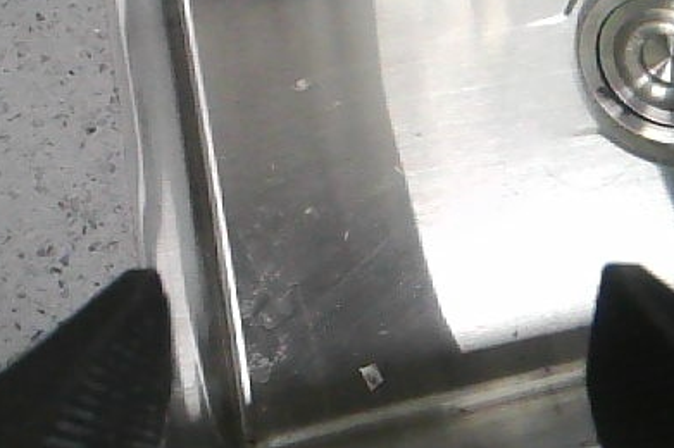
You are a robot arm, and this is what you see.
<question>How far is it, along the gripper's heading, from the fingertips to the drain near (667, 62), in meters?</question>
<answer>About 0.384 m, forward only.</answer>
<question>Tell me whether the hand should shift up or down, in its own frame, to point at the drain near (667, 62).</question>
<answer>Go down.</answer>
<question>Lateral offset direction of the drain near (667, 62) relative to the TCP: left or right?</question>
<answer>Hmm, right.</answer>
